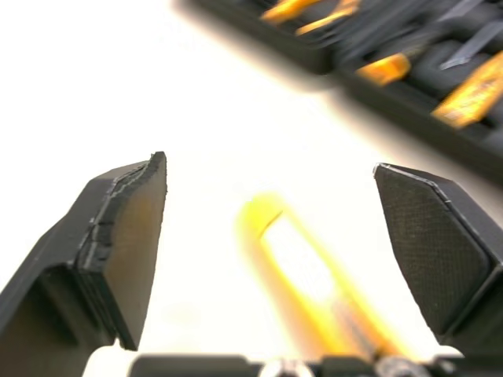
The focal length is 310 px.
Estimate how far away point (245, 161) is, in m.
0.211
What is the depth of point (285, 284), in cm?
15.4
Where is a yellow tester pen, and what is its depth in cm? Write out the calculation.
Position in the image: (335, 312)
Edge pixels: (296, 307), (343, 269)
Span in the image = √((343 - 296)² + (307 - 269)²) = 60 px
Physical span ≈ 2.9 cm
Distance from the camera = focal length · physical span / span in the image = 310 · 2.9 / 60 = 15.0 cm
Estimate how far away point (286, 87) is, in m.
0.249
